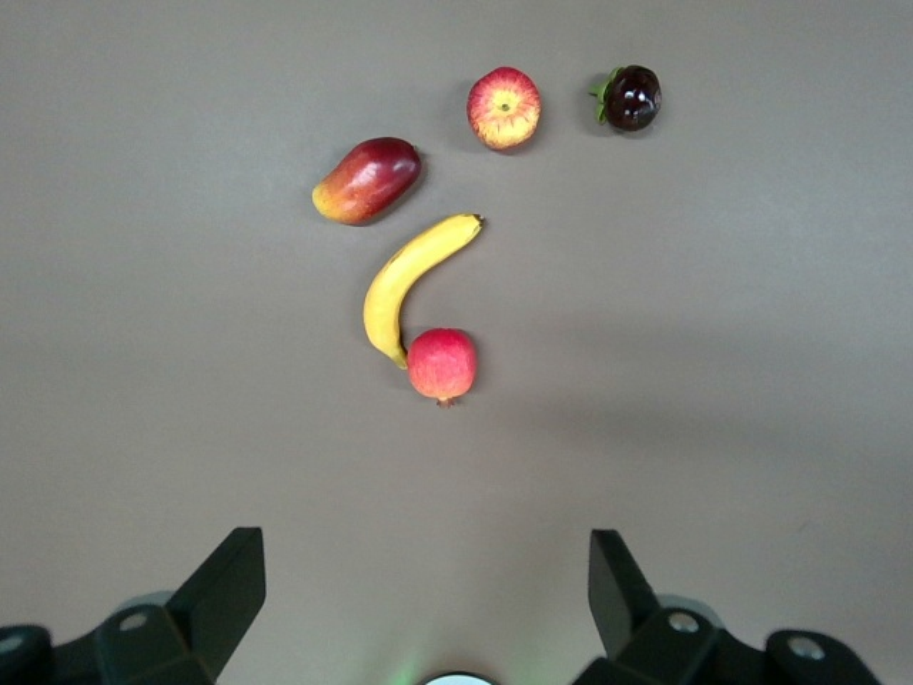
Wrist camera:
[request] If the banana were nudged slightly to the left from the camera's view, would the banana and the dark purple round fruit seen at <632, 96> end up further apart or closer together?
[reply] further apart
[request] Which way would a fan aimed from the banana at the dark purple round fruit seen at <632, 96> push the air, left or right as seen by the camera?
[reply] right
